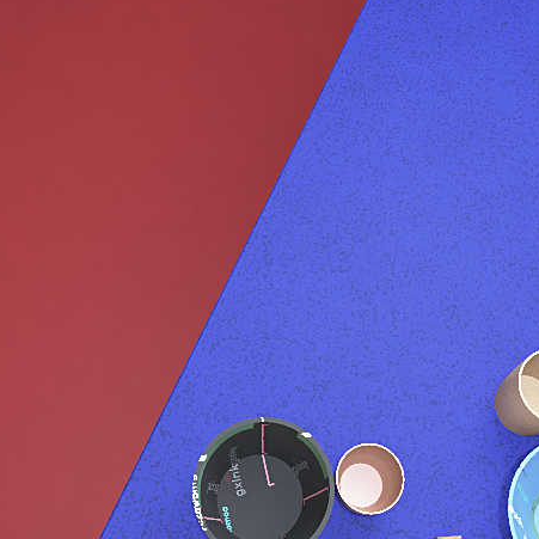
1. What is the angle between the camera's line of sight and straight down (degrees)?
21
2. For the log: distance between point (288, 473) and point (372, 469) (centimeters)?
7.3
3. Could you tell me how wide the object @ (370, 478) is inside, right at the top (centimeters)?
5.3
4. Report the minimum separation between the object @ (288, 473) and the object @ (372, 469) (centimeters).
0.9
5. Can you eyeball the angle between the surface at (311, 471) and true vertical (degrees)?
12
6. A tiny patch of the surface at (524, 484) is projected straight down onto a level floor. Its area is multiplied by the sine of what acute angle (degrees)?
33
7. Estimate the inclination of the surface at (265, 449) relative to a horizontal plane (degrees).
74
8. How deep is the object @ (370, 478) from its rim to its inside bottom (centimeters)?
4.8
